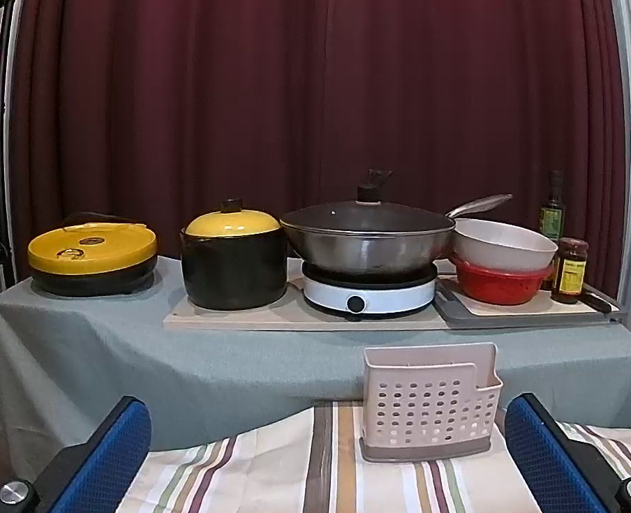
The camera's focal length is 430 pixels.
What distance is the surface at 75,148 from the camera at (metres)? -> Depth: 1.105 metres.
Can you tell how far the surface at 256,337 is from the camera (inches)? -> I'd say 28.5 inches.
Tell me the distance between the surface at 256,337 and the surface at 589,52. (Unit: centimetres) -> Best guess: 107.3 centimetres.
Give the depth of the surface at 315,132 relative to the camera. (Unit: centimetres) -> Looks like 112.3 centimetres.
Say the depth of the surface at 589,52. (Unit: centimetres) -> I'd estimate 86.6 centimetres.
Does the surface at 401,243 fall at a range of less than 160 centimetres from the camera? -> Yes.
